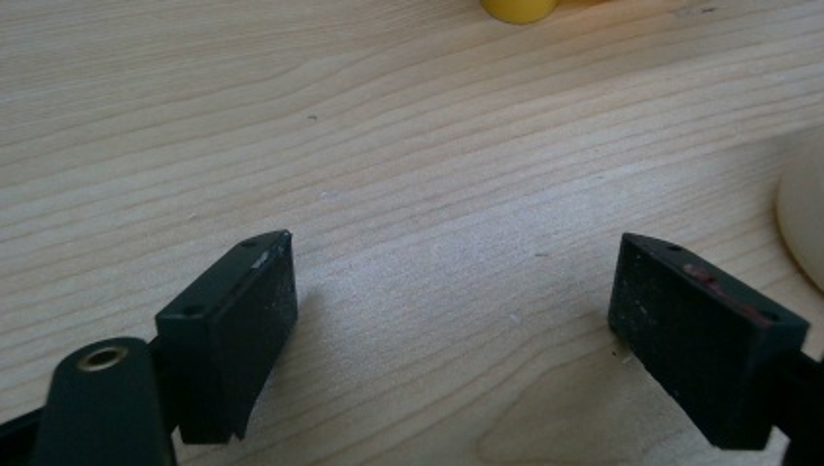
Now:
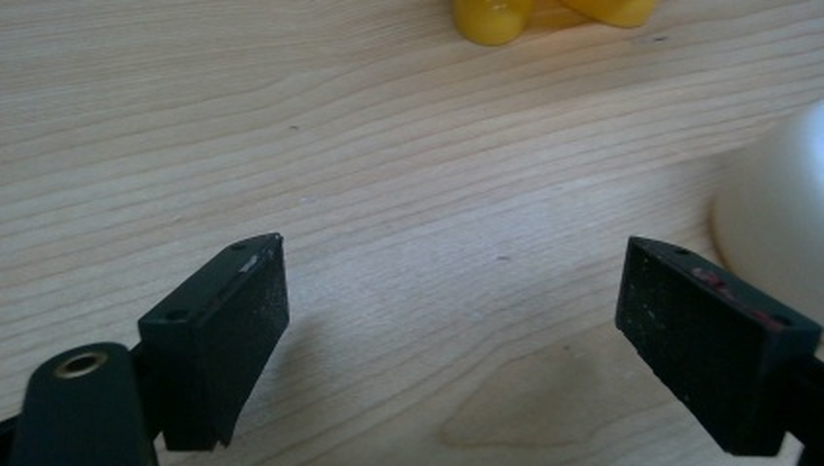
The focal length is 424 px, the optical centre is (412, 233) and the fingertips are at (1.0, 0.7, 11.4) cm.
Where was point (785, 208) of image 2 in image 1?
out of view
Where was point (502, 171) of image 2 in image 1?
[537, 160]
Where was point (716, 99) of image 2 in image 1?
[775, 75]
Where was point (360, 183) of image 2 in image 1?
[384, 175]
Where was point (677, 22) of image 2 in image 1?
out of view
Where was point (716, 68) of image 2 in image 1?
[774, 40]
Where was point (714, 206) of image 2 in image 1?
[777, 194]
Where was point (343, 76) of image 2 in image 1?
[363, 61]
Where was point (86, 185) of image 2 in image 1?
[100, 182]
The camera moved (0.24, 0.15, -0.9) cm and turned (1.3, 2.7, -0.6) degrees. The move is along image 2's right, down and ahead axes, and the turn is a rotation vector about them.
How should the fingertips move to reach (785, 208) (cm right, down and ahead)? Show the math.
Same point in image 1: out of view, so can't triangulate
Estimated depth ≈ 10.1 cm
Right of the camera = (x − centre x) × depth / focal length = (785 − 412) × 10.1 / 424 = 8.9 cm
Down from the camera = (y − centre y) × depth / focal length = (208 − 233) × 10.1 / 424 = -0.6 cm
From the fingertips = (right, down, depth) − fingertips = (8.9, -0.6, 10.1) − (1.0, 0.7, 11.4) = (7.9, -1.3, -1.3) cm
Would the fingertips close on that exact spot? no
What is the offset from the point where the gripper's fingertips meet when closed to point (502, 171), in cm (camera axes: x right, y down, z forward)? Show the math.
Same point in image 1: (537, 160)
Lens distortion: small
Corrected for the turn = (537, 160) rotated by (-1.3, -2.7, 0.6) degrees = (516, 172)
Parallax in x = 516 − 502 = 14 px
Pixels from centre = 516 − 412 = 104 px
Depth = (focal length × move right − pixels from centre × move ahead) / parallax = (424 × 0.24 − 104 × (-0.9)) / 14 = (101.76 − (-93.6)) / 14 = 195.36 / 14 = 14.0 cm
Right of the camera = (x − centre x) × depth / focal length = (502 − 412) × 14.0 / 424 = 3.0 cm
Down from the camera = (y − centre y) × depth / focal length = (171 − 233) × 14.0 / 424 = -2.0 cm
From the fingertips = (right, down, depth) − fingertips = (3.0, -2.0, 14.0) − (1.0, 0.7, 11.4) = (2.0, -2.7, 2.6) cm
Would the fingertips close on that exact spot? no
